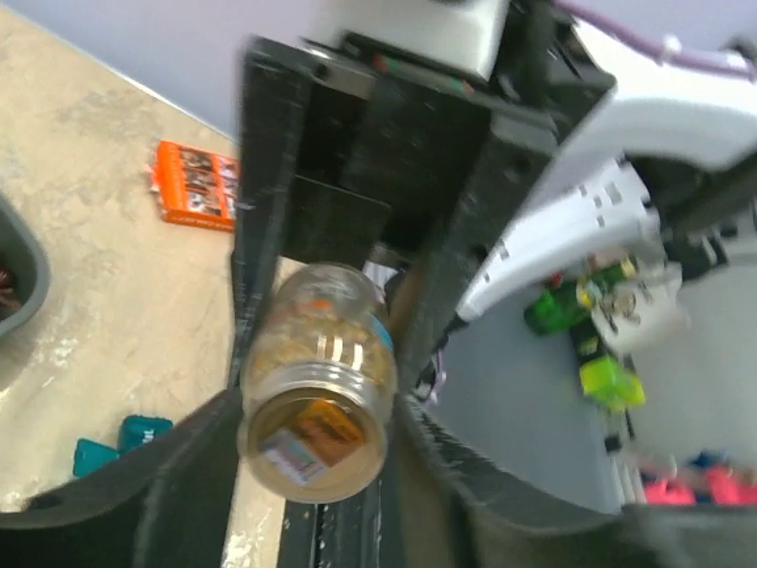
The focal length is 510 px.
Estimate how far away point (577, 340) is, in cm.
90.6
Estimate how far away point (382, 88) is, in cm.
16.2
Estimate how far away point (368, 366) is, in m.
0.151
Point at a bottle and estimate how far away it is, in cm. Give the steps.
Pixel: (318, 377)
Edge pixels: (241, 379), (395, 387)
Size in pixels = √((395 − 241)² + (387 − 379)²) = 154 px
Physical size ≈ 4.6 cm
Depth = focal length × physical size / size in pixels = 510 × 4.6 / 154 = 15.2 cm
